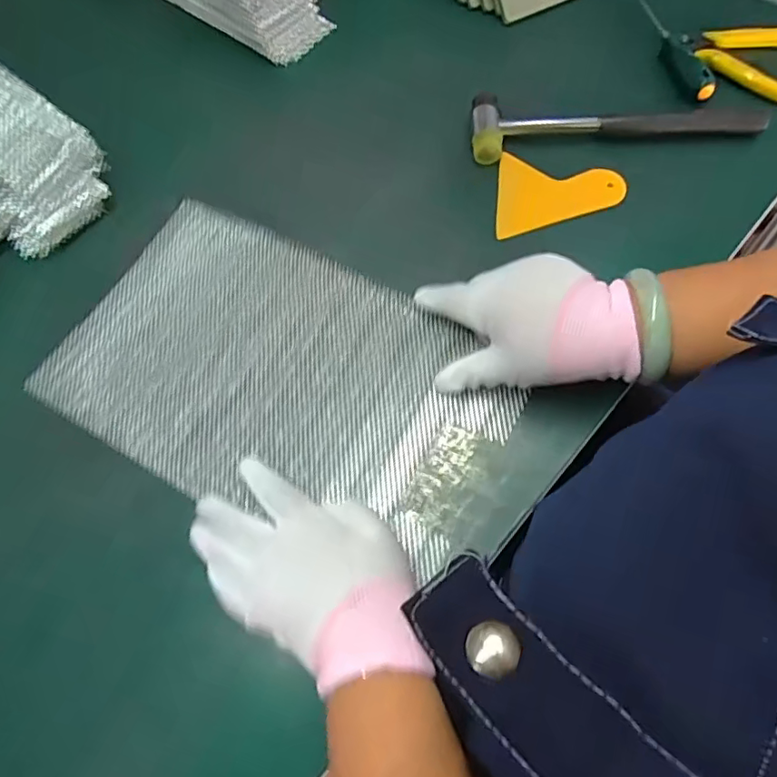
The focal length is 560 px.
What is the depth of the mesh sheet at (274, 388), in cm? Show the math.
Endpoints: (73, 330), (473, 522)
Actual size ≈ 32.8 cm
Apparent size = √((473 − 73)² + (522 − 330)²) = 444 px
Distance = focal length × actual size ÷ apparent size = 560 × 32.8 ÷ 444 = 41.4 cm
